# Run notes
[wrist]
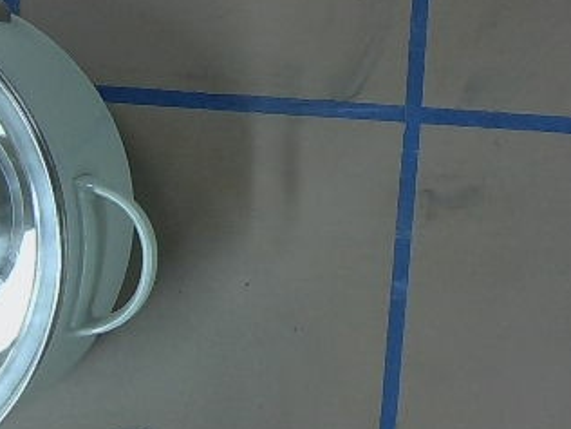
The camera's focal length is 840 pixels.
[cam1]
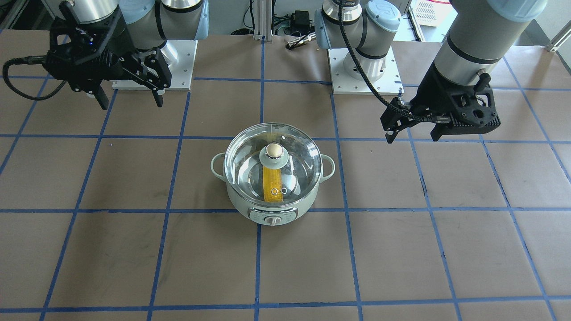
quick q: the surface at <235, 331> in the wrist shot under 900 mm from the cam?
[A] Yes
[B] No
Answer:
[A] Yes
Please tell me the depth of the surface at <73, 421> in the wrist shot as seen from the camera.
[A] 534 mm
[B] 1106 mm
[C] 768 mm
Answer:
[A] 534 mm
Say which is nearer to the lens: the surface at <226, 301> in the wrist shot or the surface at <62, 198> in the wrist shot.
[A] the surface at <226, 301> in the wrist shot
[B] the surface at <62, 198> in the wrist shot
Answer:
[B] the surface at <62, 198> in the wrist shot
